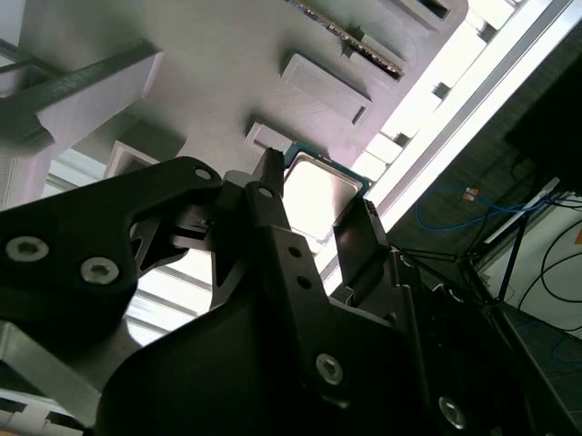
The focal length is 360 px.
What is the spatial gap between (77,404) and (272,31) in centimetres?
20.5

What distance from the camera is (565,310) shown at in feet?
4.491

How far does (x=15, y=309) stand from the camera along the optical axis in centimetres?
5.8

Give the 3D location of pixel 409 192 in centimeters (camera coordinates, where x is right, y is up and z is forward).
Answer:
(9.1, 1.8, 27.4)

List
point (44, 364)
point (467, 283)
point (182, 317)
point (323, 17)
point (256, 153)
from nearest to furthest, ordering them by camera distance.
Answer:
point (44, 364) < point (323, 17) < point (256, 153) < point (182, 317) < point (467, 283)

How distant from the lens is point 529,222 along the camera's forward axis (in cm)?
113.7

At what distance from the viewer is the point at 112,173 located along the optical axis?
218 millimetres

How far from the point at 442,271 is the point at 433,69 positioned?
3.957 feet

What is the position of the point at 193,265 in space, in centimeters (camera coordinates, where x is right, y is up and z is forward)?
(-8.5, -4.4, 31.6)

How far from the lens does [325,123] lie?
238mm

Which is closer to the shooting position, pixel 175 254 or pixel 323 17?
pixel 175 254

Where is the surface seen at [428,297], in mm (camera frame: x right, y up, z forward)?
(39, -23, 102)

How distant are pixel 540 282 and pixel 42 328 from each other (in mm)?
1564

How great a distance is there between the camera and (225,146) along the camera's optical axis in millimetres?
248

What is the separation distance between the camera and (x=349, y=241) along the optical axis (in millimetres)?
144

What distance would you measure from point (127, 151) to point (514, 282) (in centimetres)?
142.7

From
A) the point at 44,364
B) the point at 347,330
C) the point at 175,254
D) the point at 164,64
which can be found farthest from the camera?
the point at 164,64

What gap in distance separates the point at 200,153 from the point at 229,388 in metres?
0.210

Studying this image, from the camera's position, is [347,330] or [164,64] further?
[164,64]

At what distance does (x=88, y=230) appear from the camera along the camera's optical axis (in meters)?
0.072

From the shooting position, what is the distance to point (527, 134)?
1053mm

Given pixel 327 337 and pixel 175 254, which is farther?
pixel 175 254

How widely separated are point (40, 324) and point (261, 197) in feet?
0.208
